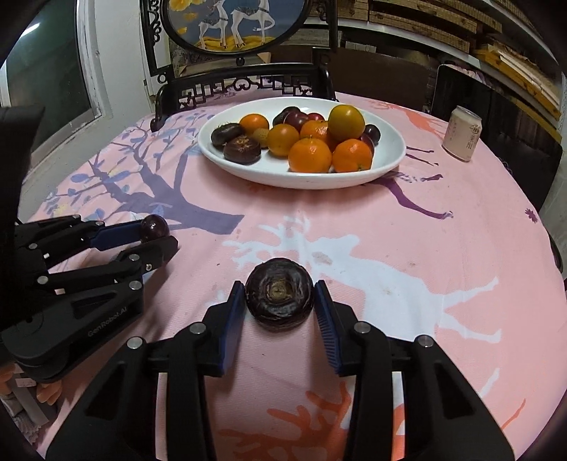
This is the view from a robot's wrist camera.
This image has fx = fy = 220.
the carved dark chair located at (244, 84) distance from lens: 39.0 centimetres
foreground pick, the spot at pixel (173, 210) vs the spot at pixel (168, 135): the spot at pixel (173, 210)
farther of the spot at pixel (260, 84) and the spot at pixel (357, 234): the spot at pixel (260, 84)
the spot at pixel (281, 160) distance from viewpoint: 23.1 centimetres
